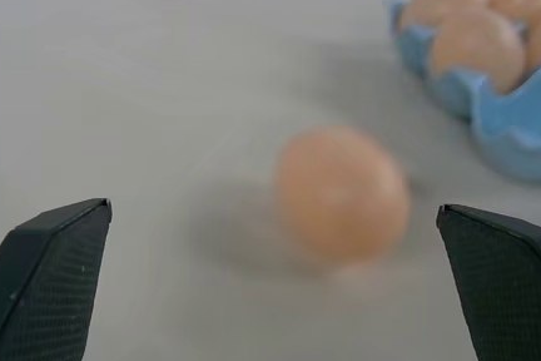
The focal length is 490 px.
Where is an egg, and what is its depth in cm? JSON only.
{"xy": [476, 40], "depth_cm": 20.8}
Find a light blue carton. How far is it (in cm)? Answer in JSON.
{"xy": [540, 132], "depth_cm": 20.2}
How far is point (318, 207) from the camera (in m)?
0.143
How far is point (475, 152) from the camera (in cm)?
21.8
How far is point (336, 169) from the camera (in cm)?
14.5
